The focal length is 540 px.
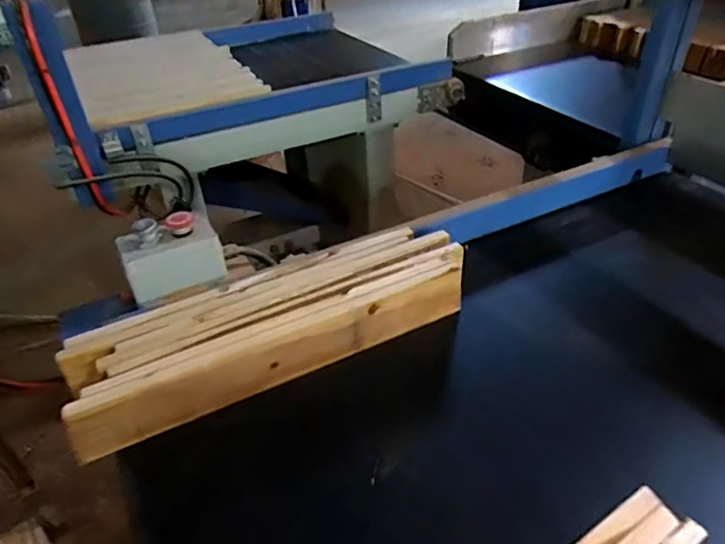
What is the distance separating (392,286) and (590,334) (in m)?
0.319

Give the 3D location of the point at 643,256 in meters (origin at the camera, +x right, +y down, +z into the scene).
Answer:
(0.474, -0.025, 0.912)

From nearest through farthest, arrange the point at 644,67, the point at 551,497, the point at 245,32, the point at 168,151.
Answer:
the point at 551,497 → the point at 644,67 → the point at 168,151 → the point at 245,32

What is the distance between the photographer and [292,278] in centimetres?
74.6

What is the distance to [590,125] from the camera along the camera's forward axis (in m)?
1.780

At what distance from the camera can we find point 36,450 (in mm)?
1743

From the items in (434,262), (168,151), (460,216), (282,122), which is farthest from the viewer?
(282,122)

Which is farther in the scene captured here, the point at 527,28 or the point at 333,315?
the point at 527,28

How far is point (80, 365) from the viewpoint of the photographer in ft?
2.120

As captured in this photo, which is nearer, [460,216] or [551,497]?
[551,497]

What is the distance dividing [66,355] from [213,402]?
0.602ft

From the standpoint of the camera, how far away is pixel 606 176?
3.347 ft

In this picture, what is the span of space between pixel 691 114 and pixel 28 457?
215.7cm

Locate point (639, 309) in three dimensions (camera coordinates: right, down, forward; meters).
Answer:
(0.418, 0.056, 0.818)

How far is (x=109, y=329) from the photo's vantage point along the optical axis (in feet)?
2.221

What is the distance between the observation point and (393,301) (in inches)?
28.47

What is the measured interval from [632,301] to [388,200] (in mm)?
1067

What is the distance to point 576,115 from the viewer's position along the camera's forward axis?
1.781 m

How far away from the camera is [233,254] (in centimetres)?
79.8

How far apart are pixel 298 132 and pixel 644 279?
1.027m

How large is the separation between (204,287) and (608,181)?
2.499 ft

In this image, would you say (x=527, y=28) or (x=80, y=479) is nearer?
(x=80, y=479)

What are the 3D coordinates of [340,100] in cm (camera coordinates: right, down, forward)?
(-6.3, -48.5, 153.3)
